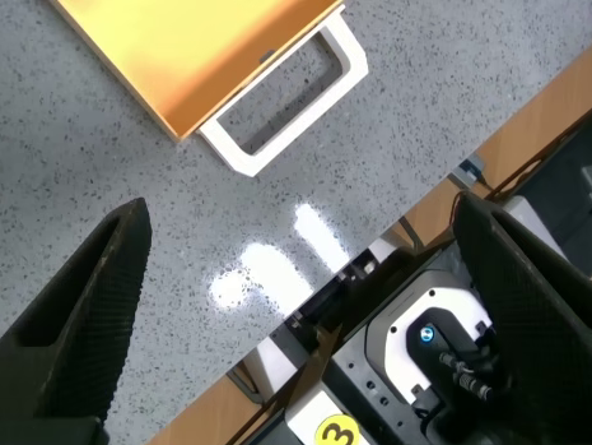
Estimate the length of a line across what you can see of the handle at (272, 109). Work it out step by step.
True size ~ 14.6 cm
Opposite edges: (221, 156), (354, 37)
Size in pixels = sqrt((354 - 221)**2 + (156 - 37)**2) = 178 px
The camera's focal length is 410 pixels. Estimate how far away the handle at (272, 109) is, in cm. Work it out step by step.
Depth = focal length * true size / size in pixels = 410 * 14.6 / 178 = 33.6 cm
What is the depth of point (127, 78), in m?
0.298
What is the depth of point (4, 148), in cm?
30.9
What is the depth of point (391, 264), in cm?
52.6
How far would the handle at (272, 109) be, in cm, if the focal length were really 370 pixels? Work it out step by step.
Depth = focal length * true size / size in pixels = 370 * 14.6 / 178 = 30.3 cm
